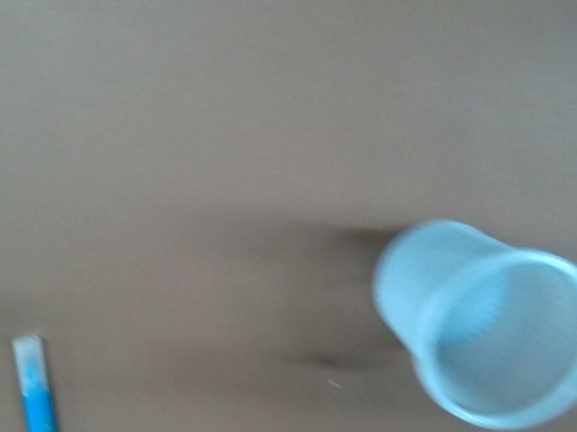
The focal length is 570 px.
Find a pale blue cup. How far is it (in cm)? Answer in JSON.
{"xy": [505, 324], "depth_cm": 34.4}
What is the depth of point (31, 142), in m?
0.323
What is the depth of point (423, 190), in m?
0.345
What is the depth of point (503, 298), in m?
0.351
